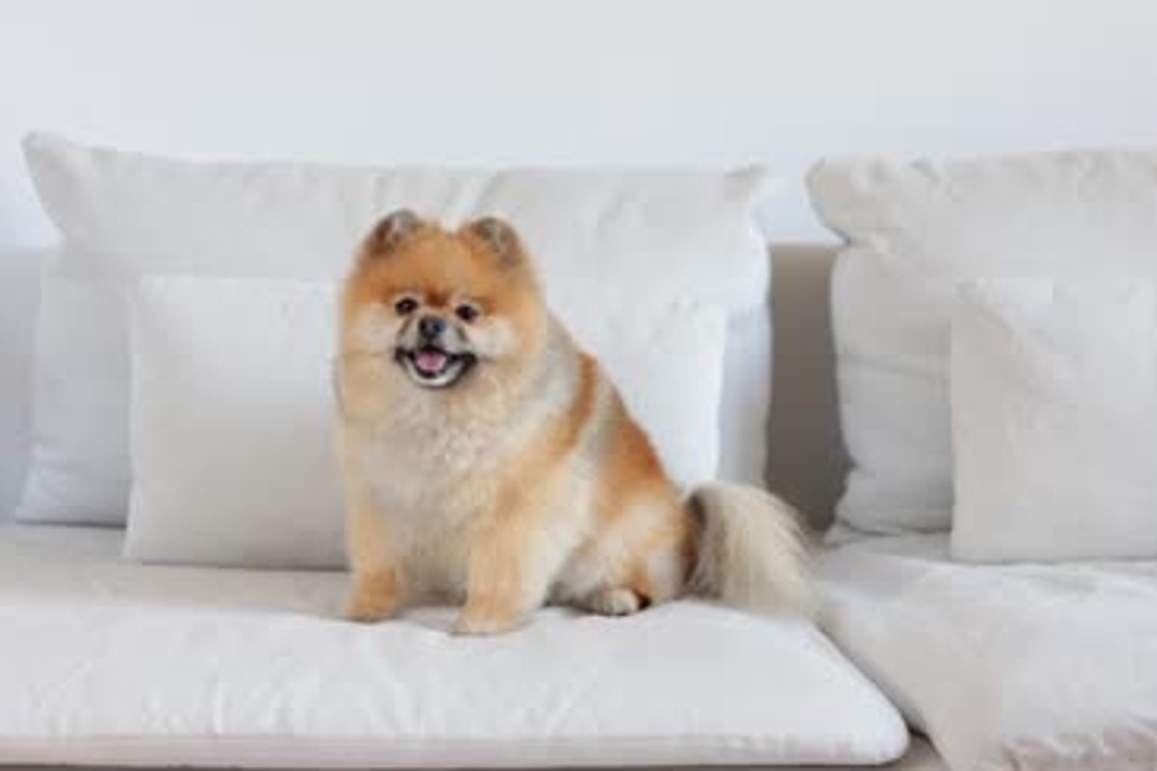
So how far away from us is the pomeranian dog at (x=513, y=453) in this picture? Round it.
5 feet
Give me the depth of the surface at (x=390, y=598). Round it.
5 feet
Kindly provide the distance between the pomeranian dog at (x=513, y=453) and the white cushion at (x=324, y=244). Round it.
1 foot
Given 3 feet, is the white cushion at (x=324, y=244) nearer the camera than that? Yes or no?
no
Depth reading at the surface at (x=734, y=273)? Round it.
6 feet
